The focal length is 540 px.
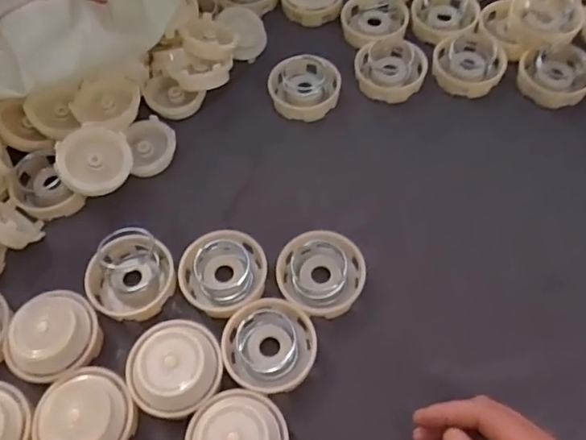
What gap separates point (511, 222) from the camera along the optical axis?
0.42m

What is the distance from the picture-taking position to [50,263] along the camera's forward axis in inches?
16.78

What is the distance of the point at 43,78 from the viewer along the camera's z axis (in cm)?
38.7

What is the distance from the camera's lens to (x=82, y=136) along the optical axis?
421mm

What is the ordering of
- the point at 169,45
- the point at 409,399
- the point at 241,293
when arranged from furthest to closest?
the point at 169,45 → the point at 241,293 → the point at 409,399

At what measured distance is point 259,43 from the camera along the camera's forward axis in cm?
52.4

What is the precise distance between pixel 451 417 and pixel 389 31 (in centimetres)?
36.9

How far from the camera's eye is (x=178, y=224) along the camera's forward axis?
0.44 m

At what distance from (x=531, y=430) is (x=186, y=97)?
37.9 centimetres

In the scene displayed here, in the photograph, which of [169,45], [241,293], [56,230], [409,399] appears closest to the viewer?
[409,399]

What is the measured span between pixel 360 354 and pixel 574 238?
24.4 cm

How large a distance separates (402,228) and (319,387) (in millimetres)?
152

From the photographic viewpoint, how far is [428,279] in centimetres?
42.4

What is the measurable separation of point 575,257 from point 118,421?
0.40m

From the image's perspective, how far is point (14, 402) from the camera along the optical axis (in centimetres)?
35.8

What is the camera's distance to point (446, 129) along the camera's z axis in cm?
48.3

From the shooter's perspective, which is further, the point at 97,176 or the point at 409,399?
the point at 97,176

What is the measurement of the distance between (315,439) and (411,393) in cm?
7.2

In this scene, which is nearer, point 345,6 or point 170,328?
point 170,328

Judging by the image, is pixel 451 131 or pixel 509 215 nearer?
pixel 509 215

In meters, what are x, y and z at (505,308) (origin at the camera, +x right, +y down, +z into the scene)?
(0.163, 0.068, 0.417)

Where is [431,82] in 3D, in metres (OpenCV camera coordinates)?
(0.127, -0.126, 0.499)

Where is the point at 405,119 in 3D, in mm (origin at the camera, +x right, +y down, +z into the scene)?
(101, -90, 490)
